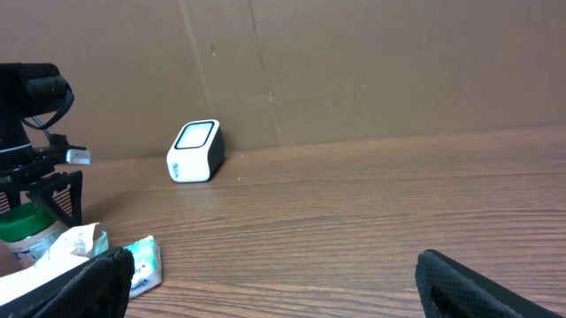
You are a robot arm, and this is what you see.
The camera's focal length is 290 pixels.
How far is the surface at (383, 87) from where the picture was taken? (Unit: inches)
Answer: 21.8 in
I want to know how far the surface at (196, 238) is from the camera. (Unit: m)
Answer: 0.410 m
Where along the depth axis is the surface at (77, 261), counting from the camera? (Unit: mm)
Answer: 309 mm
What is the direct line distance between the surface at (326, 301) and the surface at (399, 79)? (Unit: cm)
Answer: 42.9 cm
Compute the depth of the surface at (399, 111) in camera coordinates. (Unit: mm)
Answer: 569 mm
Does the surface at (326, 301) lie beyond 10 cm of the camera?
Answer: yes
